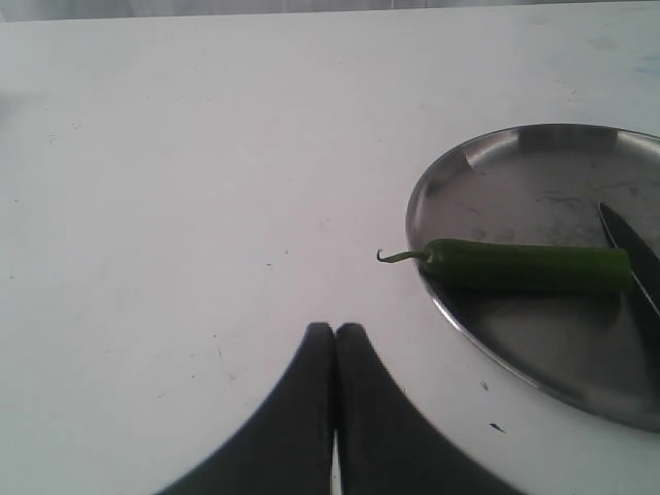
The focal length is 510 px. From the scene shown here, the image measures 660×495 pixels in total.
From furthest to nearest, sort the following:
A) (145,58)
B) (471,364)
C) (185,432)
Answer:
(145,58) > (471,364) > (185,432)

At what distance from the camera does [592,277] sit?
27.5 cm

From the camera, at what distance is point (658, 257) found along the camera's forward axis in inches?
12.15

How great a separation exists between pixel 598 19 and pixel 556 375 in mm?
562

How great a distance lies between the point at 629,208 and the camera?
1.146 ft

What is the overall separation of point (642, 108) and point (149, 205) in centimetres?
43.5

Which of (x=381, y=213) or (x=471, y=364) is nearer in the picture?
(x=471, y=364)

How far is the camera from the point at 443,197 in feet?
1.170

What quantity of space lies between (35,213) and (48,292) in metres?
0.084

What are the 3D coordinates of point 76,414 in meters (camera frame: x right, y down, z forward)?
(-0.116, 0.088, 0.237)

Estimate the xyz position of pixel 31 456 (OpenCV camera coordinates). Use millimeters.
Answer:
(-129, 100, 222)

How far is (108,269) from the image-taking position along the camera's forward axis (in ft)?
1.018

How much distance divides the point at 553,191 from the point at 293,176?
0.189 m

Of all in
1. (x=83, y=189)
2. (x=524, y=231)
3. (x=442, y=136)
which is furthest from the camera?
(x=442, y=136)

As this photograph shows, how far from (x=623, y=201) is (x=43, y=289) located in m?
0.378

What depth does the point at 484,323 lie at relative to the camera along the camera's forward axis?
275mm

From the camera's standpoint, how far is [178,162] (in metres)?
0.405

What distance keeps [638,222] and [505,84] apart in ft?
0.728

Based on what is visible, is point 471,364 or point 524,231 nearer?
point 471,364

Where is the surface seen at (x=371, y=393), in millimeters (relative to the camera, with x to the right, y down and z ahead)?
(7, 28, 85)

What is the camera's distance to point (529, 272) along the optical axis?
10.98 inches

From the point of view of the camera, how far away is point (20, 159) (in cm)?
40.9

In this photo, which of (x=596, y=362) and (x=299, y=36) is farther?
(x=299, y=36)
